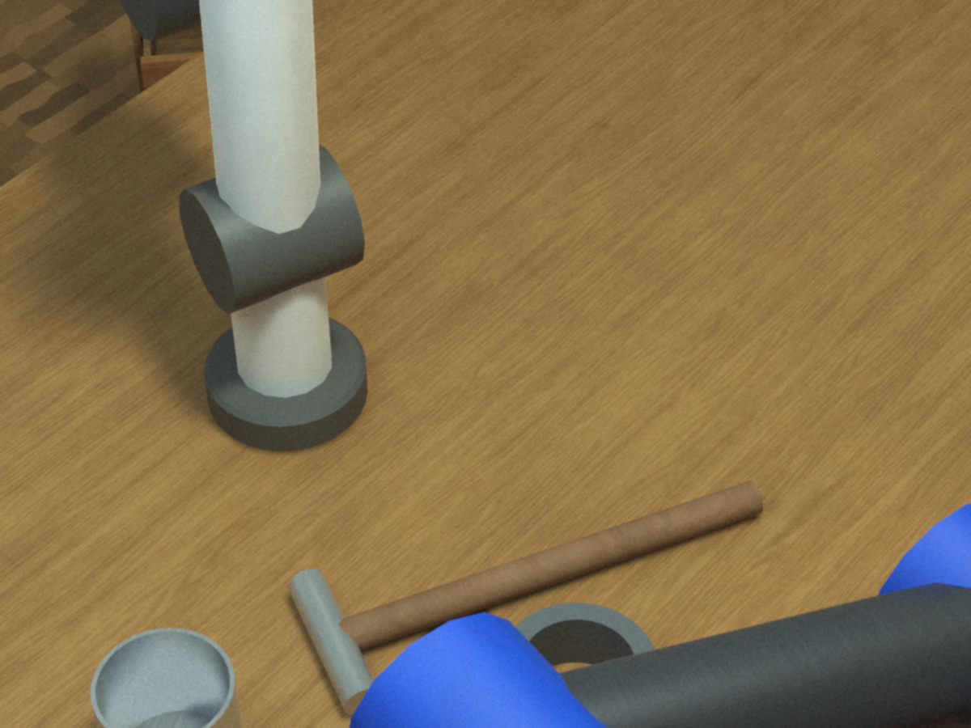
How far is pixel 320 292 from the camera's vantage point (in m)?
1.577

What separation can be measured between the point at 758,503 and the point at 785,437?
0.287ft

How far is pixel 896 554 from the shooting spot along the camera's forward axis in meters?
1.566

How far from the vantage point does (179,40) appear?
2.683 meters

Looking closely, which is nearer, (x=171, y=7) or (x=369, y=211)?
(x=171, y=7)

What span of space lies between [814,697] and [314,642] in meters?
0.665

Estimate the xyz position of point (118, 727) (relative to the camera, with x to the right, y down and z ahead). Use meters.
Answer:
(-0.239, 0.237, 1.442)

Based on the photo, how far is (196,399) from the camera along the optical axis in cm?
167.2

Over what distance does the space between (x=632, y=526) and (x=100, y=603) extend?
374 mm

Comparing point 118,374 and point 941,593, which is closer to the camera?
point 941,593

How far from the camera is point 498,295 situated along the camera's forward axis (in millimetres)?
1748

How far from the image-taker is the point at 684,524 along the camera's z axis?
1.558m

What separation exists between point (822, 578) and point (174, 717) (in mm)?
458

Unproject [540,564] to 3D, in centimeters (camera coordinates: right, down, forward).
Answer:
(3.8, 13.8, 152.9)

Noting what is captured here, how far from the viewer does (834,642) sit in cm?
89.8

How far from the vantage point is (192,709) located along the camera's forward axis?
147.0cm

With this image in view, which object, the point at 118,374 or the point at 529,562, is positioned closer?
the point at 529,562
